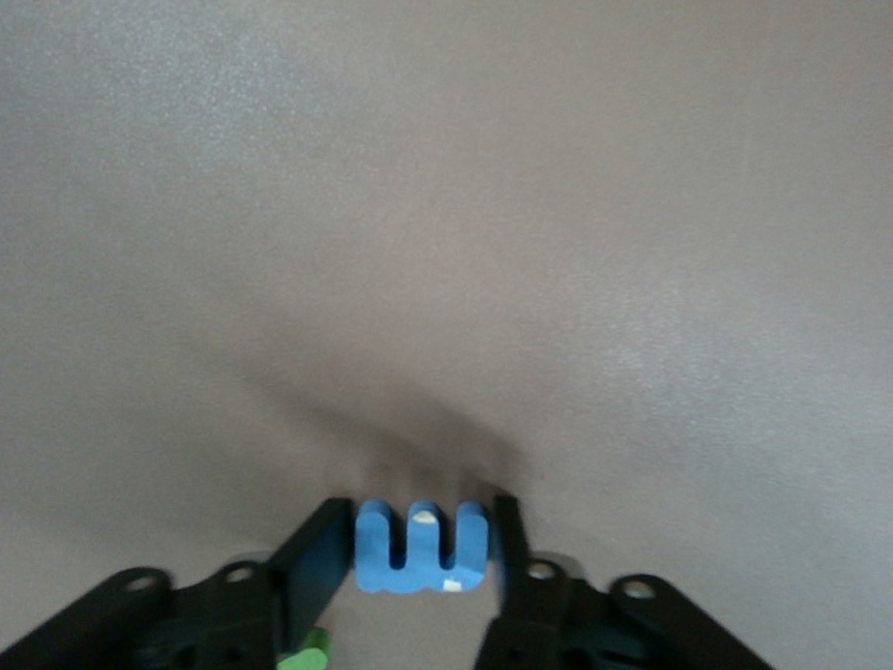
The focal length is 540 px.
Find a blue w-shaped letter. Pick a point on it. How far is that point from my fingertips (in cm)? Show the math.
Where the fingertips would meet: at (417, 545), depth ≈ 16.4 cm
Blue w-shaped letter: at (419, 552), depth ≈ 14.8 cm
Ahead = object depth − fingertip depth = 14.8 − 16.4 = -1.6 cm
Right of the fingertips ≈ 0.2 cm
Down from the fingertips ≈ -0.4 cm
Straight-line distance = √(ahead² + right² + down²) = √((-1.6)² + 0.2² + (-0.4)²) = 1.7 cm
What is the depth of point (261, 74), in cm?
13.3
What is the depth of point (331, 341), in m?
0.145
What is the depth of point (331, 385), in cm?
14.7
